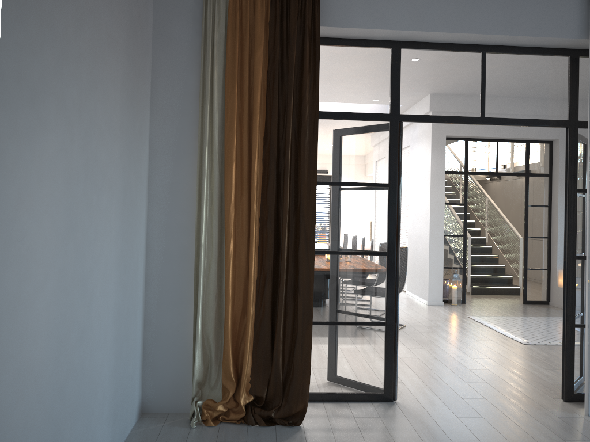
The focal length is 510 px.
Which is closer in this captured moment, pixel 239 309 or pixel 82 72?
pixel 82 72

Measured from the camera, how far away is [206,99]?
345 cm

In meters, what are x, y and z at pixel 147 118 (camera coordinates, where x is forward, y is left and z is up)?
(3.43, 0.99, 0.60)

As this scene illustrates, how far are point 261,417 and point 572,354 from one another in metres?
2.41

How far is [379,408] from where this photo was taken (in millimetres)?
3663

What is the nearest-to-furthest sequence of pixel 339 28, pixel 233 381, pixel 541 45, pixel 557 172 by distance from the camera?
pixel 233 381
pixel 339 28
pixel 541 45
pixel 557 172

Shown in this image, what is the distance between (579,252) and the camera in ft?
12.8

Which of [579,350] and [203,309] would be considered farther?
[579,350]

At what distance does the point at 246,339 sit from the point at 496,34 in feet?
9.11

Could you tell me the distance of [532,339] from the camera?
19.0 ft

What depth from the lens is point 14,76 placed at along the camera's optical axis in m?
1.60

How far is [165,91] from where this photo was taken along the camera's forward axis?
3.52m

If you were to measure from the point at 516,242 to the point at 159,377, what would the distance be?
796 cm

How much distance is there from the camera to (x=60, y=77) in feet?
6.46

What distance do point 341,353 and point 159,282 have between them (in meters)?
1.42

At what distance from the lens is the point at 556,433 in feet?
10.8

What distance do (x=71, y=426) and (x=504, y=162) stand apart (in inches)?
307

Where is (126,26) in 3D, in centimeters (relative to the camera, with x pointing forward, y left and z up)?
(287, 95, 102)

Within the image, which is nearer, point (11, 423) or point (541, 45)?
point (11, 423)

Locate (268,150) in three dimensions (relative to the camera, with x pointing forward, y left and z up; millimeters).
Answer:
(3470, 182, 389)

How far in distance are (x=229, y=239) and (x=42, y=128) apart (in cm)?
172

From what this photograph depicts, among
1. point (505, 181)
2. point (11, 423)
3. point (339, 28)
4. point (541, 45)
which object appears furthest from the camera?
point (505, 181)

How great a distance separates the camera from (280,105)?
3.51 m
